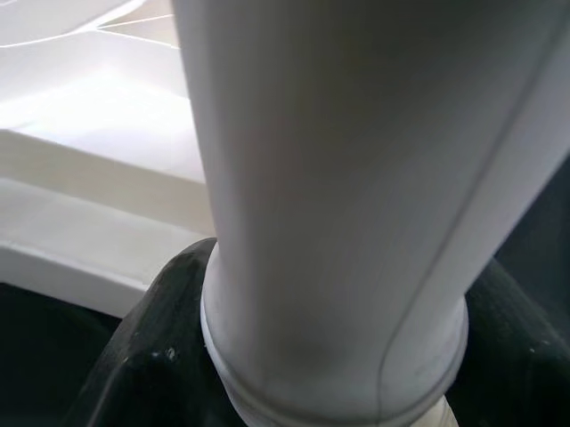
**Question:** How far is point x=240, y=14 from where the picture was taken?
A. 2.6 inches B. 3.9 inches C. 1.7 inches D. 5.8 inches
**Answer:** C

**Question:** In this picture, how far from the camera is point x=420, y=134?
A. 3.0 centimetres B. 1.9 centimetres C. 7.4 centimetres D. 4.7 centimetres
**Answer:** D

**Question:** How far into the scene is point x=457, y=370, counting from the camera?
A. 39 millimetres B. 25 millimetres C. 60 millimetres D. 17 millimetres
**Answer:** C

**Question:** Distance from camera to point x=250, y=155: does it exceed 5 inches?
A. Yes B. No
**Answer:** B

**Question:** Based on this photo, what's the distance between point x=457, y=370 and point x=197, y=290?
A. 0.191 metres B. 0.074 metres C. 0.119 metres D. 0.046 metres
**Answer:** D

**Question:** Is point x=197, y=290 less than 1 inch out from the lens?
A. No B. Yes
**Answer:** A

